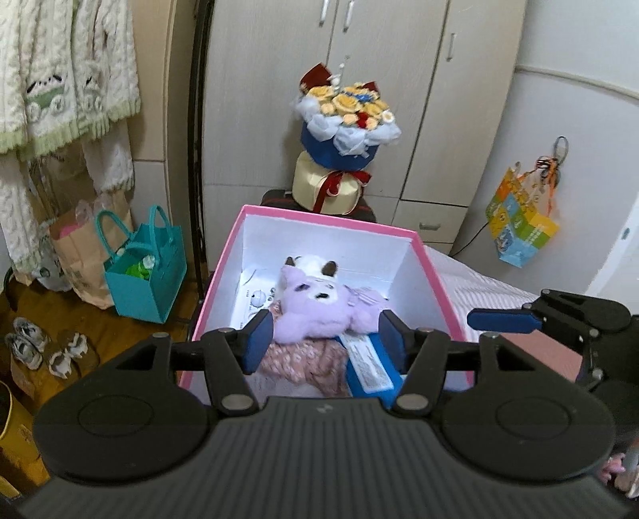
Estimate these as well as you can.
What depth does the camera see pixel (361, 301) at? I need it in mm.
Pixel (361, 301) sits about 253 mm away.
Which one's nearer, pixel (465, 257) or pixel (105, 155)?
Pixel (105, 155) is in front.
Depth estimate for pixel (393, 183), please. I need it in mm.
About 1036 mm.
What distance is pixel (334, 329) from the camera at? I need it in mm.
Depth: 232 mm.
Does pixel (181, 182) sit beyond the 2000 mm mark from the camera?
no
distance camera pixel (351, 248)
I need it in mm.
Pixel (351, 248) sits about 352 mm away.
